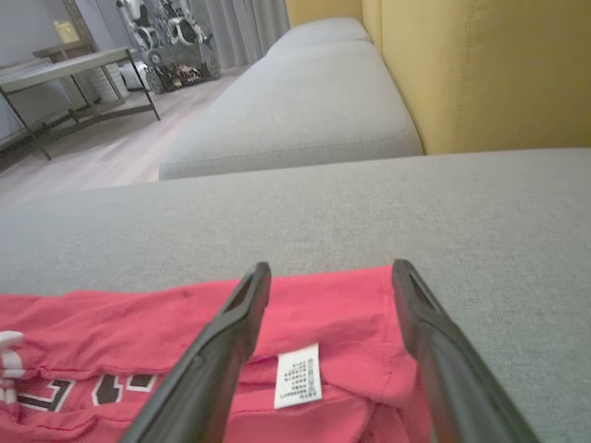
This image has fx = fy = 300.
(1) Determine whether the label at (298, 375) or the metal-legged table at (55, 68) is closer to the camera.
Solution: The label is closest.
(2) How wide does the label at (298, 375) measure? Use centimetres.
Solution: Something like 2.5 centimetres.
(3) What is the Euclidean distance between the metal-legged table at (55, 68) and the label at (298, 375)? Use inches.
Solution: Approximately 92.8 inches.
